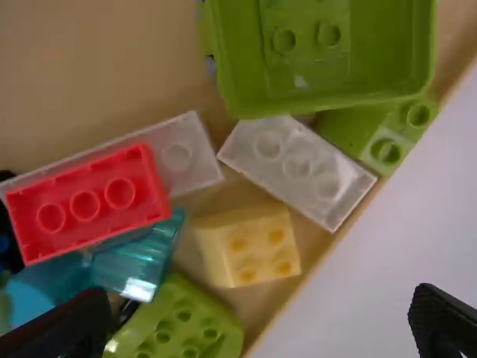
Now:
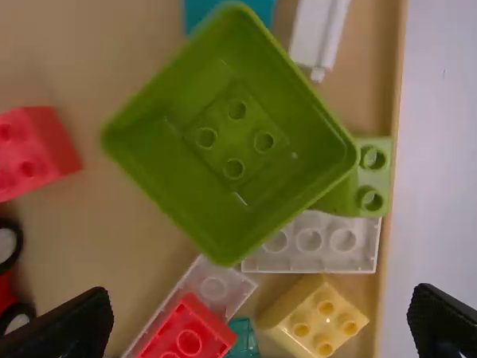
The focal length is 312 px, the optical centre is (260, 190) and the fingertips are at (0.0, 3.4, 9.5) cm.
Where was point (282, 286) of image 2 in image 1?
[239, 201]
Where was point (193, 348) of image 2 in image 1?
[121, 200]
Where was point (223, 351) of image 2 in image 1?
[152, 219]
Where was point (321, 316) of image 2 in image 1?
[265, 241]
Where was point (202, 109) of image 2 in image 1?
out of view
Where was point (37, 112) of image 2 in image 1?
out of view
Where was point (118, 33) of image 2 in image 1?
out of view
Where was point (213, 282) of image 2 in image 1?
[181, 150]
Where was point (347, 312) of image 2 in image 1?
[290, 252]
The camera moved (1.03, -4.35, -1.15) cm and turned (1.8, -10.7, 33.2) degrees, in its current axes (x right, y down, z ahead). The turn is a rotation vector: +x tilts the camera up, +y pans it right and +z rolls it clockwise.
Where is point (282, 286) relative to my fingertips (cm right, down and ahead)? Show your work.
In image 1: (239, 201)
Lens distortion: small
Corrected for the turn = (239, 201) rotated by (-1.8, 10.7, -33.2) degrees = (307, 204)
Shift in y = 204 - 286 = -82 px
Pixels from centre = 204 - 190 = 14 px
Depth = (focal length · move down - pixels from centre · move ahead) / shift = (312 · (-4.35) - 14 · (-1.15)) / (-82) = (-1357.2 - (-16.1)) / (-82) = -1341.1 / (-82) = 16.4 cm
Right of the camera = (x - centre x) · depth / focal length = (282 - 260) · 16.4 / 312 = 1.2 cm
Down from the camera = (y - centre y) · depth / focal length = (286 - 190) · 16.4 / 312 = 5.0 cm
Offset = (right, down, depth) - fingertips = (1.2, 5.0, 16.4) - (0.0, 3.4, 9.5) = (1.2, 1.6, 6.9) cm
Between the fingers? no
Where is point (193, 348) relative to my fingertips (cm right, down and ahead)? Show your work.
In image 1: (121, 200)
Lens distortion: small
Corrected for the turn = (121, 200) rotated by (-1.8, 10.7, -33.2) degrees = (211, 263)
Shift in y = 263 - 348 = -85 px
Pixels from centre = 263 - 190 = 73 px
Depth = (focal length · move down - pixels from centre · move ahead) / shift = (312 · (-4.35) - 73 · (-1.15)) / (-85) = (-1357.2 - (-83.95)) / (-85) = -1273.25 / (-85) = 15.0 cm
Right of the camera = (x - centre x) · depth / focal length = (193 - 260) · 15.0 / 312 = -3.2 cm
Down from the camera = (y - centre y) · depth / focal length = (348 - 190) · 15.0 / 312 = 7.6 cm
Offset = (right, down, depth) - fingertips = (-3.2, 7.6, 15.0) - (0.0, 3.4, 9.5) = (-3.2, 4.2, 5.5) cm
Between the fingers? no
